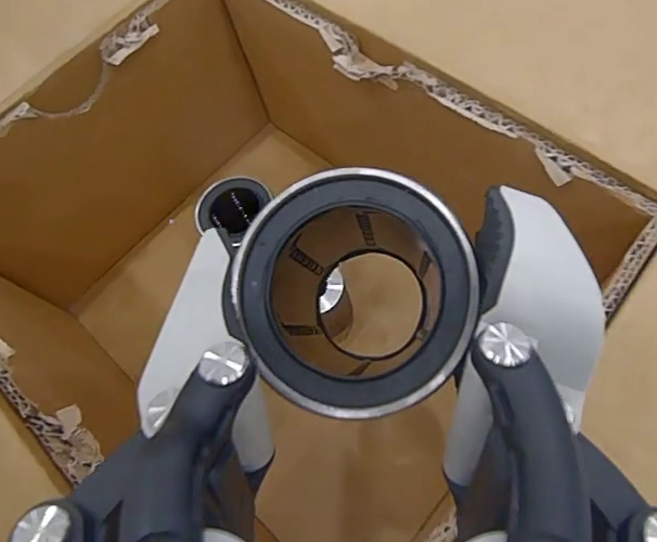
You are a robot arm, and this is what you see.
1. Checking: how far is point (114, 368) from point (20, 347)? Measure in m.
0.108m.
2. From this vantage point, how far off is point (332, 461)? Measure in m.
0.326m.
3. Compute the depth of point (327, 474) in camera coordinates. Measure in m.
0.324m.
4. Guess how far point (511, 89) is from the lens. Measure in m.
0.225m.
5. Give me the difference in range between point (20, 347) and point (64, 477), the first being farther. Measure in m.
0.054m.
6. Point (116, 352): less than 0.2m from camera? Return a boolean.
False
